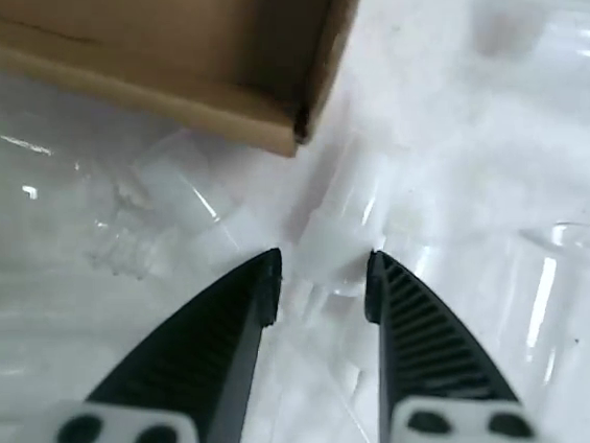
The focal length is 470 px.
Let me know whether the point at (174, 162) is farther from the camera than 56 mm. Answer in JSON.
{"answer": true}
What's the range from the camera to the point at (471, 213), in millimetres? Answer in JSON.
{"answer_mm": 136}
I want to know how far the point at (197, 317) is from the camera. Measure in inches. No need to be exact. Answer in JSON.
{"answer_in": 4}
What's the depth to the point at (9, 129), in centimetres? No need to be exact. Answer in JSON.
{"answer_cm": 14}
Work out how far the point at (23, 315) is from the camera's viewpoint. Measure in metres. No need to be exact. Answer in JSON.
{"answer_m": 0.16}
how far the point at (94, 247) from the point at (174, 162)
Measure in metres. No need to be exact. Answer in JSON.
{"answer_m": 0.04}
